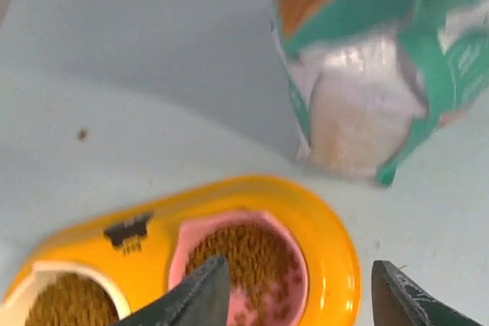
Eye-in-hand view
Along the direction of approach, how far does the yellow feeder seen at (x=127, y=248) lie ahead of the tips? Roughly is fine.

17 centimeters

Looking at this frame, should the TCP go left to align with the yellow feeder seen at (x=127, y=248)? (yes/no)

yes

